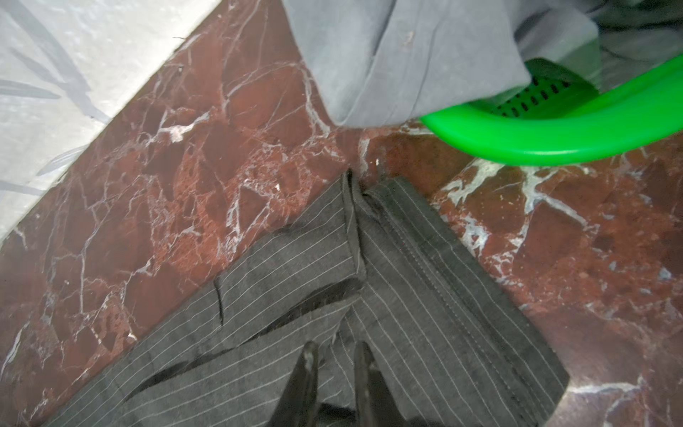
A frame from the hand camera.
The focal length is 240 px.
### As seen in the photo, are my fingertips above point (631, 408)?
yes

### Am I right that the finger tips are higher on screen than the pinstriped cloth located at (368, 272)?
no

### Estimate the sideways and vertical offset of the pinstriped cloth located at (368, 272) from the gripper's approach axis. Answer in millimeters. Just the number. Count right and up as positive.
31, -41

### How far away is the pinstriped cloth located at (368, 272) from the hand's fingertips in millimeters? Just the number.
108

